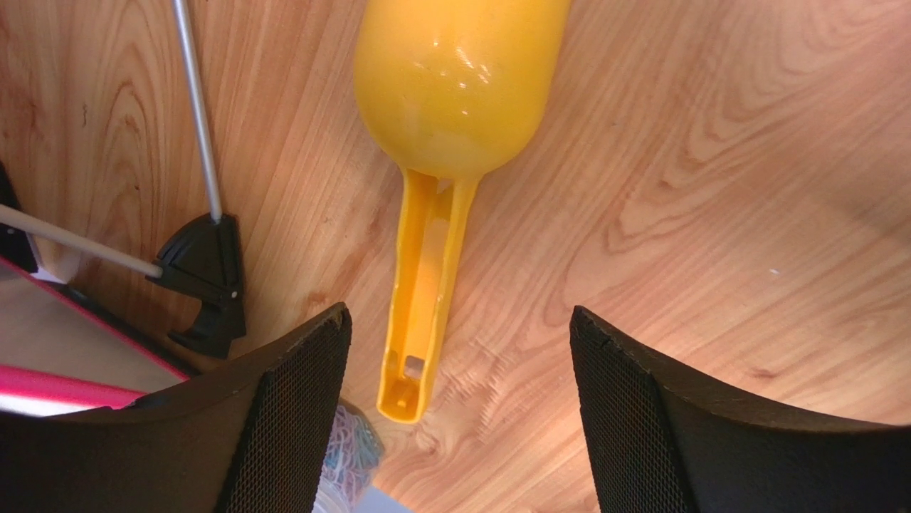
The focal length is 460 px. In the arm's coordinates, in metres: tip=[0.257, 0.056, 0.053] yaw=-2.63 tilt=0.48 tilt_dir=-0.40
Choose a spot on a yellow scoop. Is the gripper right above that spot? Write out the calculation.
Yellow scoop: at (454, 75)
Where the gripper would land: (496, 254)
Offset right in the picture: about -0.002 m
Offset up in the picture: about 0.074 m
Picture right, in the arm's axes = (cos(yaw), sin(yaw)) = (cos(-2.63), sin(-2.63)) = (-0.872, -0.490)
Picture up, in the arm's axes = (-sin(yaw), cos(yaw)) = (0.490, -0.872)
Move = offset right * picture right + offset up * picture up = -0.002 * (-0.872, -0.490) + 0.074 * (0.490, -0.872) = (0.038, -0.064) m
Target = tip + move = (0.257, 0.056) + (0.038, -0.064) = (0.295, -0.008) m
Distance to move = sqrt(0.038^2 + (-0.064)^2) = 0.074 m
Lined up (within 0.02 m)? 0.074 >= 0.02, so no
